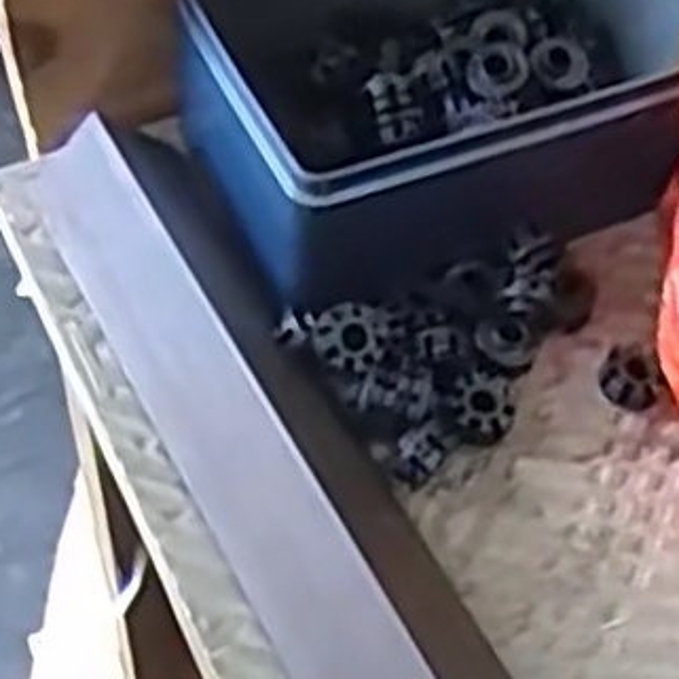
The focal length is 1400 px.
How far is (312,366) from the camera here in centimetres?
39.4

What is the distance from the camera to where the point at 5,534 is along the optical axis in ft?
4.243

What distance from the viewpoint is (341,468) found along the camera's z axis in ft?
1.225

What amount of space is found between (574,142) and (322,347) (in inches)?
3.67

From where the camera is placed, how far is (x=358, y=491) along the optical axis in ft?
1.211

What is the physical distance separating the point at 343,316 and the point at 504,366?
5.3 cm

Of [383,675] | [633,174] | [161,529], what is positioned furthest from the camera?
[633,174]

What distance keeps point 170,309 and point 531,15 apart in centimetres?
16.3

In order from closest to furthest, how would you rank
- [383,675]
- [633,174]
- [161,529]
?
1. [383,675]
2. [161,529]
3. [633,174]

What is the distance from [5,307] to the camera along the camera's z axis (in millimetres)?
1441

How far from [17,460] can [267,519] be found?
1026mm

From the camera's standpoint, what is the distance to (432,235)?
1.330ft

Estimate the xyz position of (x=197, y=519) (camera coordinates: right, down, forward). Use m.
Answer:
(-0.038, 0.049, 0.377)

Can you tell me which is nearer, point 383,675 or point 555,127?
point 383,675

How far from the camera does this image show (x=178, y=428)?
39.0 cm

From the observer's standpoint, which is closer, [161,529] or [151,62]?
[161,529]

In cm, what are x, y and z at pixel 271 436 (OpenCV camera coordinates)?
(-1.8, 2.6, 36.7)

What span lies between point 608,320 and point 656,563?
8.3cm

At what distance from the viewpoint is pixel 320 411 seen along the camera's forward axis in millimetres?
387

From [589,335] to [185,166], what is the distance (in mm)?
137

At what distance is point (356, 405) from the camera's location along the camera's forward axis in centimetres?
38.8

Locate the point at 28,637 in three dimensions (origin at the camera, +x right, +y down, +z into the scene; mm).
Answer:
(-274, 263, 1213)

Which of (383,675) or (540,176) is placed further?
(540,176)
